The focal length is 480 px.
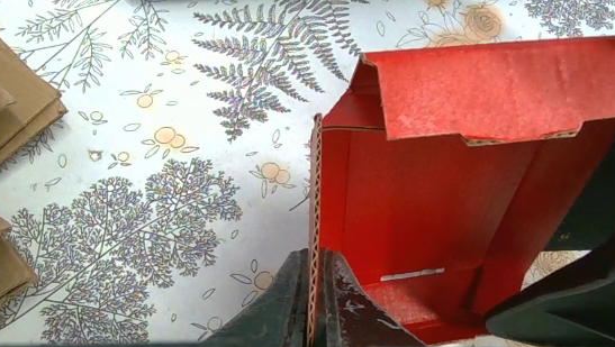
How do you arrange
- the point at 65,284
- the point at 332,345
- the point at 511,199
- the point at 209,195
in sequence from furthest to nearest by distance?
the point at 209,195 > the point at 65,284 > the point at 511,199 > the point at 332,345

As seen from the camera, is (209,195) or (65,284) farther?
(209,195)

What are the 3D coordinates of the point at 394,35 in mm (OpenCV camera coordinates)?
(57, -91, 321)

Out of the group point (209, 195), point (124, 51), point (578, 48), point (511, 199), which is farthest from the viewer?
point (124, 51)

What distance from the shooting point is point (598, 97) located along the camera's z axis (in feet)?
0.431

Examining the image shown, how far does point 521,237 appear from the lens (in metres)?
0.210

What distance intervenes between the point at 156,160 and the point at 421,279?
5.90 inches

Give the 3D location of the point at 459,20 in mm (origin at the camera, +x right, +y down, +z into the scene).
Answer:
(105, -106, 337)

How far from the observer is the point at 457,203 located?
20.2cm

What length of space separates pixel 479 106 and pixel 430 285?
127mm

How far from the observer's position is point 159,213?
0.247m

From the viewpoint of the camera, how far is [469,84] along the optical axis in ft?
0.433

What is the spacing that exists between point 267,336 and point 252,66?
0.765 feet

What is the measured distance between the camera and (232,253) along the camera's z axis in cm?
24.5

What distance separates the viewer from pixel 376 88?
139 mm

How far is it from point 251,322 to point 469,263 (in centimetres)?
17.1

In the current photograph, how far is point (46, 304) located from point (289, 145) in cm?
14.4

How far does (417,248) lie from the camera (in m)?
0.221

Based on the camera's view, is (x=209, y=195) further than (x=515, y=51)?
Yes

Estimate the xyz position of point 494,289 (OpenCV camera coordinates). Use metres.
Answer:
(0.090, 0.056, 0.227)

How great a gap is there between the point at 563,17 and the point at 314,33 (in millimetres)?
192

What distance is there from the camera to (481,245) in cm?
22.3

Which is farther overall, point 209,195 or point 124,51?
point 124,51
